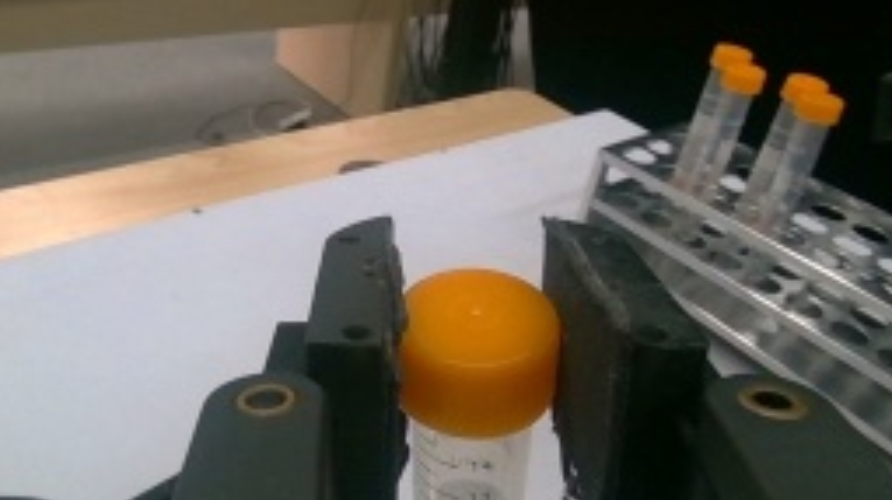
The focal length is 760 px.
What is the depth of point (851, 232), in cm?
39.6
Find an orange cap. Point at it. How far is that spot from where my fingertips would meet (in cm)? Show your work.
Where the fingertips would meet: at (458, 285), depth ≈ 11.2 cm
Orange cap: at (480, 340), depth ≈ 8.7 cm
Ahead = object depth - fingertip depth = 8.7 - 11.2 = -2.5 cm
Right of the fingertips ≈ 0.0 cm
Down from the fingertips ≈ 0.6 cm
Distance = sqrt(ahead^2 + right^2 + down^2) = sqrt((-2.5)^2 + 0.0^2 + 0.6^2) = 2.6 cm
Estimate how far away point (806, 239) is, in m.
0.38
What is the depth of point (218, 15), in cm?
161.9
